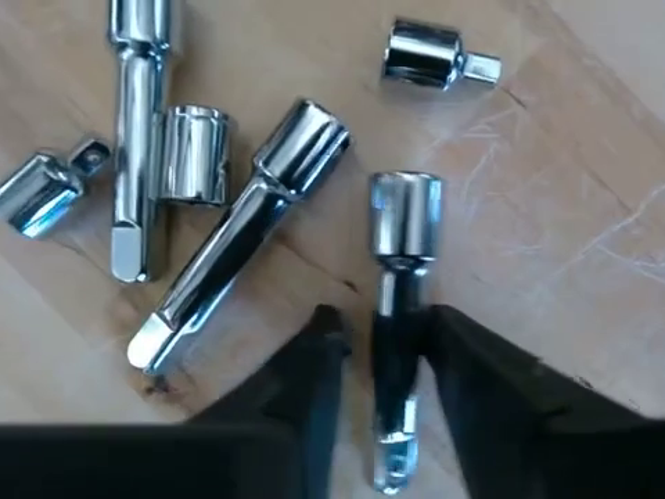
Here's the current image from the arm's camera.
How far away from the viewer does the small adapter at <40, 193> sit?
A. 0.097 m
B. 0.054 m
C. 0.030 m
A. 0.097 m
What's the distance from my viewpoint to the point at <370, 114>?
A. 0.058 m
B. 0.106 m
B. 0.106 m
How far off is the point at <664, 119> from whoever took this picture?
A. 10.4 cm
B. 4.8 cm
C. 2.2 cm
A. 10.4 cm
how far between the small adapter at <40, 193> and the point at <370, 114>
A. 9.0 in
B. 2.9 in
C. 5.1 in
B. 2.9 in
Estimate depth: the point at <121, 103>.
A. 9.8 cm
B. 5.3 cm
A. 9.8 cm
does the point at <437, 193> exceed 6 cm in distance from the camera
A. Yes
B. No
A. Yes
